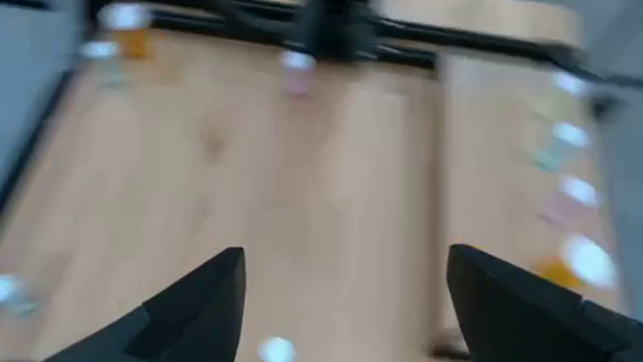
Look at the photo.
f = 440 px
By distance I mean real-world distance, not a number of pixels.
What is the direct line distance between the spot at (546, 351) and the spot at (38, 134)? 0.651 m.
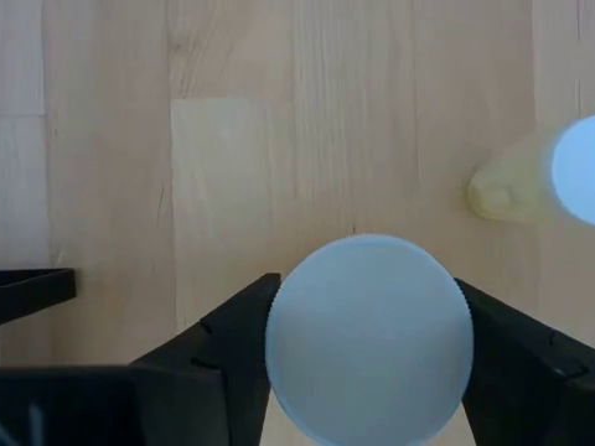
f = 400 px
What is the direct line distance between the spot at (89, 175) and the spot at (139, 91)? 0.037 m.
